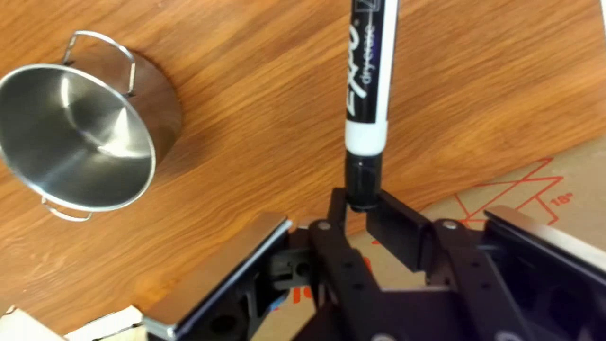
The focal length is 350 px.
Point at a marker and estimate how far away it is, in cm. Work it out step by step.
Pixel: (367, 90)
Edges: (346, 102), (388, 105)
Apparent span = √((388 - 346)² + (105 - 102)²) = 42 px
True span ≈ 1.6 cm
Distance from the camera = focal length × true span / apparent span = 350 × 1.6 / 42 = 13.3 cm
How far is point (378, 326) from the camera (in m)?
0.076
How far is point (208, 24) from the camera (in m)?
0.235
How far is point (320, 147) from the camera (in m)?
0.278
